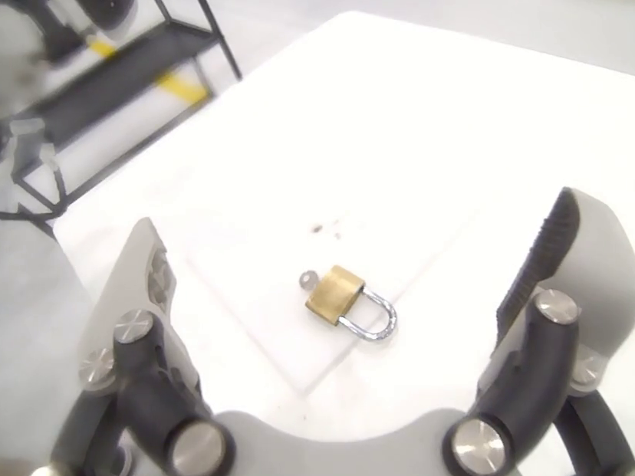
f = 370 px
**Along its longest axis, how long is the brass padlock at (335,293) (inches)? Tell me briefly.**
Measured end to end, the brass padlock at (335,293) is approximately 3.8 in.

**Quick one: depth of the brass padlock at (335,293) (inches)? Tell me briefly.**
Measured from the camera, the brass padlock at (335,293) is 12.4 in away.

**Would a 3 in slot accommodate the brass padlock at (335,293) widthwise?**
yes

